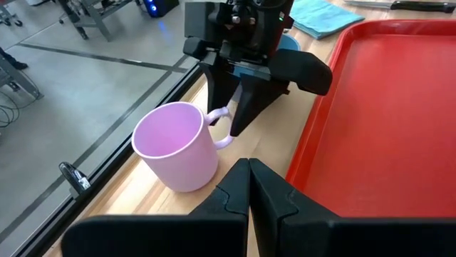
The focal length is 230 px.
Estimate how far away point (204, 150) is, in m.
0.275
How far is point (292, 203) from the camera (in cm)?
6.4
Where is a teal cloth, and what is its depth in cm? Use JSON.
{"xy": [320, 18], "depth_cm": 53.9}
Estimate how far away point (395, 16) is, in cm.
49.0
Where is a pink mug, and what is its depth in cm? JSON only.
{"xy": [169, 138], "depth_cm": 31.7}
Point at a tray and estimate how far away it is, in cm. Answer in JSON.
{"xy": [372, 167], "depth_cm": 27.6}
